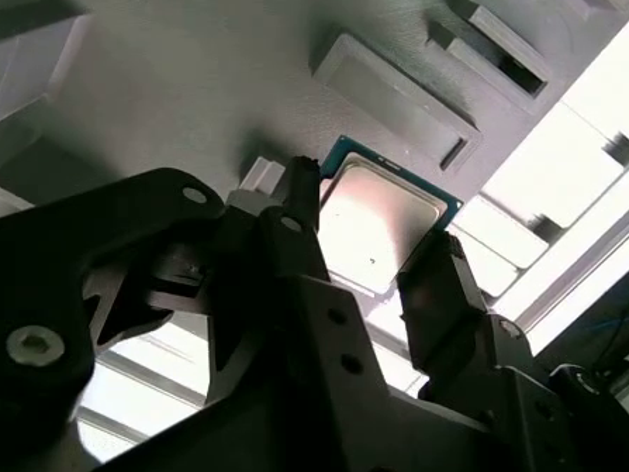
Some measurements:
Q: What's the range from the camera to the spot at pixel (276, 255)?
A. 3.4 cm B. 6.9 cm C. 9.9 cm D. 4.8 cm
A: C.
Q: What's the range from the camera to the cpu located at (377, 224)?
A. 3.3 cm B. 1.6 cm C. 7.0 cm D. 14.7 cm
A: D.
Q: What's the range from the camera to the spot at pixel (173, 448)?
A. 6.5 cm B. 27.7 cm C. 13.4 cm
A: A.
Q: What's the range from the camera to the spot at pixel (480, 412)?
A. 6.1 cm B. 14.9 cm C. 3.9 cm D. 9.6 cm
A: D.
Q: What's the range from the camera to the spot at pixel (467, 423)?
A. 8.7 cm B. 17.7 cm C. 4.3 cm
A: A.
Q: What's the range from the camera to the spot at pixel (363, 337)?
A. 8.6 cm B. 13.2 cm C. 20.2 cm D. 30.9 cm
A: A.
